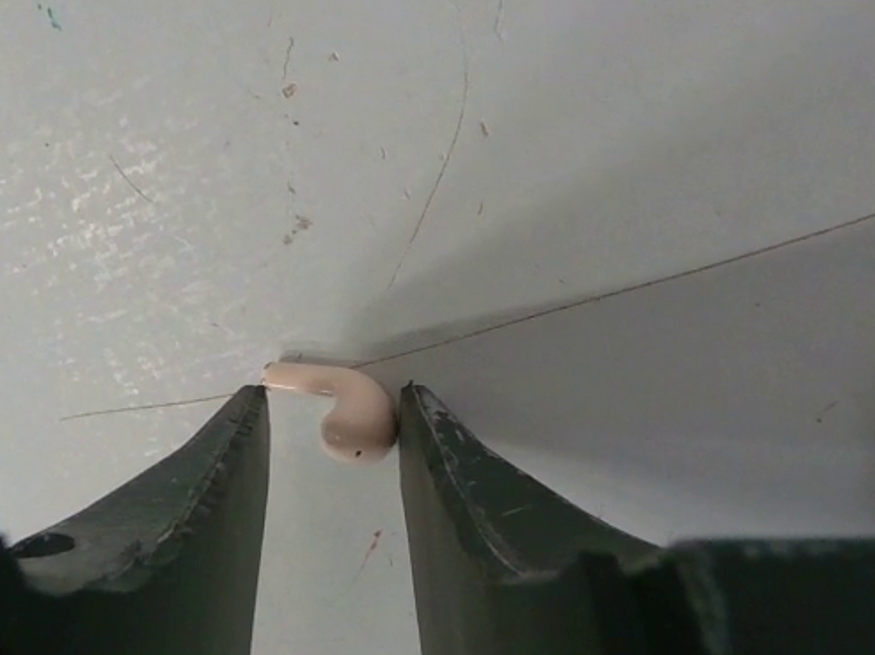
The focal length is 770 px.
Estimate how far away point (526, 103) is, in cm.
12.3
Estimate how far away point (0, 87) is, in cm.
17.1
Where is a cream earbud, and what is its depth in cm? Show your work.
Pixel: (359, 426)
Opposite edges: (304, 364), (384, 453)
Span in the image = sqrt((384 - 304)**2 + (453 - 364)**2) = 120 px
Real span ~ 2.4 cm
Depth = focal length * real span / span in the image = 770 * 2.4 / 120 = 15.4 cm
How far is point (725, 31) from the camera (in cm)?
10.7
